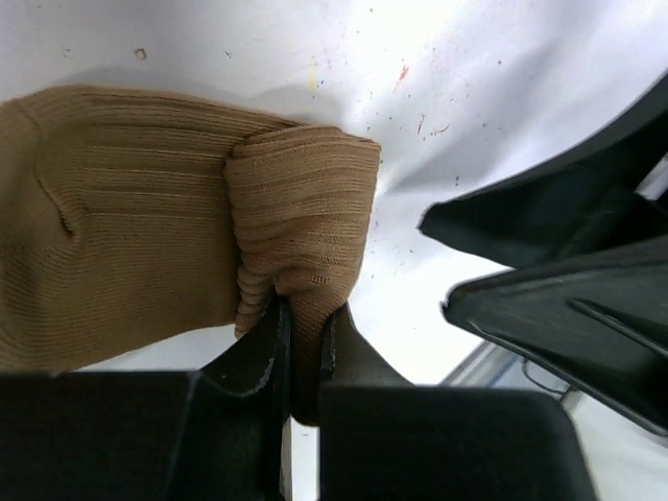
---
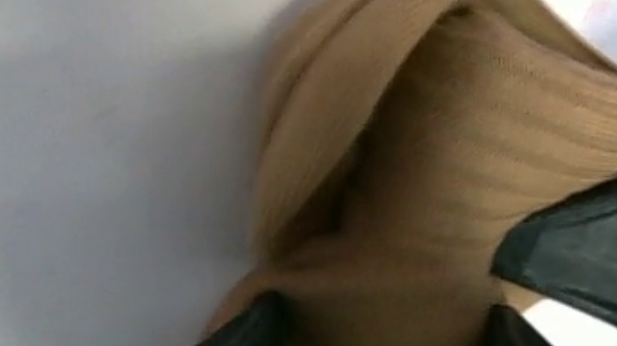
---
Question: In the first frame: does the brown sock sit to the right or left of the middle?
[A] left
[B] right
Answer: [A]

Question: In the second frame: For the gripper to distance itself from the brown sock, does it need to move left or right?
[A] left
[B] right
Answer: [A]

